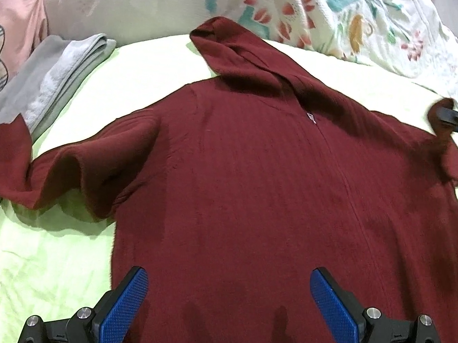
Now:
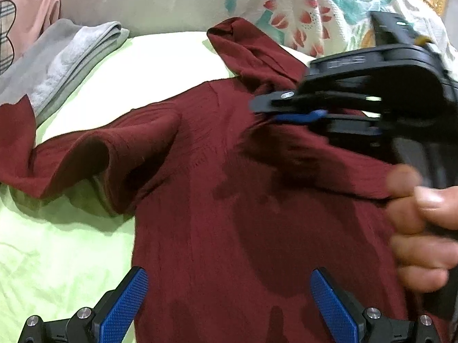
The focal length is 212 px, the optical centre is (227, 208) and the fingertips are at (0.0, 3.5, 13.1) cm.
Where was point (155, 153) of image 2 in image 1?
[128, 161]
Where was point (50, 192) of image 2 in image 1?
[42, 203]
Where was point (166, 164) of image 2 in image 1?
[145, 169]
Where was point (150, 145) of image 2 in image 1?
[124, 153]
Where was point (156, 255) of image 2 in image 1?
[133, 256]
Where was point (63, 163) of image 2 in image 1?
[48, 175]
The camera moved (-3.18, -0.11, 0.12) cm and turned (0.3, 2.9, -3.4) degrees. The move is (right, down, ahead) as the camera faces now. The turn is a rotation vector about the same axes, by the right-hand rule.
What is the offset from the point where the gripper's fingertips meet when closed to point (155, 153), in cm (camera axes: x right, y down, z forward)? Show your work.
Same point in image 1: (128, 161)
Lens distortion: too large to triangulate
Depth by eye ~ 17.1 cm
Right of the camera ~ -6.2 cm
Down from the camera ~ -4.7 cm
Offset = (right, down, depth) - fingertips = (-6.2, -4.7, 17.1) - (0.0, 3.5, 13.1) = (-6.2, -8.2, 4.0) cm
Between the fingers? no
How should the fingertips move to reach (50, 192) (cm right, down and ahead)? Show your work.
Same point in image 1: (42, 203)
Lens distortion: too large to triangulate
Depth by eye ~ 13.4 cm
Right of the camera ~ -15.2 cm
Down from the camera ~ -1.4 cm
Offset = (right, down, depth) - fingertips = (-15.2, -1.4, 13.4) - (0.0, 3.5, 13.1) = (-15.2, -4.9, 0.3) cm
Between the fingers? no
